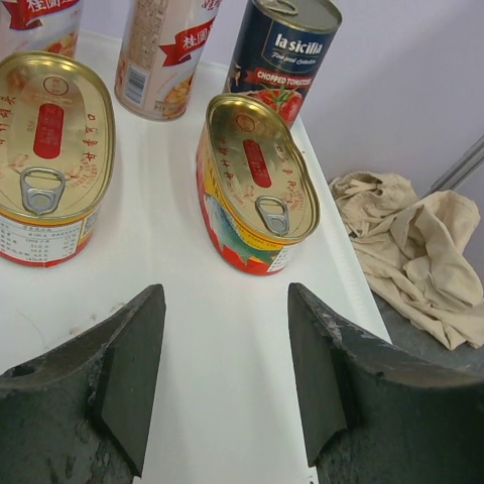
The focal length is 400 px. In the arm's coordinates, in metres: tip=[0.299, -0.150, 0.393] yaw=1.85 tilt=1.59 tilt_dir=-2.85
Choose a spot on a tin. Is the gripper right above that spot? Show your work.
Tin: at (41, 153)
Going straight down, the gripper lands at: (174, 370)
Offset right in the image: about -0.092 m
Offset up in the image: about 0.093 m
Image right, in the arm's axes = (cos(yaw), sin(yaw)) = (cos(1.85), sin(1.85)) = (-0.276, 0.961)
Image up, in the arm's axes = (-sin(yaw), cos(yaw)) = (-0.961, -0.276)
Move = offset right * image right + offset up * image up = -0.092 * (-0.276, 0.961) + 0.093 * (-0.961, -0.276) = (-0.064, -0.114) m
Goal = tip + move = (0.299, -0.150) + (-0.064, -0.114) = (0.235, -0.264) m
Distance to move = sqrt((-0.064)^2 + (-0.114)^2) = 0.131 m
Lined up (within 0.02 m)? 0.131 >= 0.02, so no
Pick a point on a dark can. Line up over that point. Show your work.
Dark can: at (286, 35)
Going straight down, the gripper lands at: (174, 370)
Offset right in the image: about 0.039 m
Offset up in the image: about 0.216 m
Image right, in the arm's axes = (cos(yaw), sin(yaw)) = (cos(1.85), sin(1.85)) = (-0.276, 0.961)
Image up, in the arm's axes = (-sin(yaw), cos(yaw)) = (-0.961, -0.276)
Move = offset right * image right + offset up * image up = 0.039 * (-0.276, 0.961) + 0.216 * (-0.961, -0.276) = (-0.218, -0.022) m
Goal = tip + move = (0.299, -0.150) + (-0.218, -0.022) = (0.081, -0.172) m
Distance to move = sqrt((-0.218)^2 + (-0.022)^2) = 0.219 m
Lined up already (within 0.02 m)? 0.219 >= 0.02, so no
